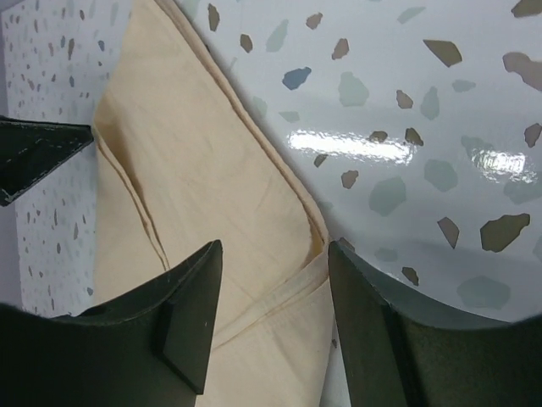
Q1. So how far away from us is the spot at (180,381) in this picture? In millimeters, please. Roughly is fine. Just the number.
A1. 86

Q2. is the camera less than 83 mm away from the spot at (40,380)
(Y/N)
A2. Y

Q3. Check: the spot at (152,291) nearer than 130 mm to camera? (Y/N)
A3. Y

Q4. Determine whether the spot at (129,31) or the spot at (489,28) is closer to the camera.
A4. spot at (489,28)

Q5. Distance of the spot at (75,292) from the lens? In millimeters, please. Roughly is fine. Just the number.
A5. 453

Q6. Let me check the distance from the spot at (489,28) to the spot at (152,291). In millimeters, please. Roughly is fine. Just the number.
A6. 155

Q7. Length of the straight line joining the spot at (75,292) and the spot at (180,381)? In millimeters, please. Roughly is fine. Just the number.
A7. 451

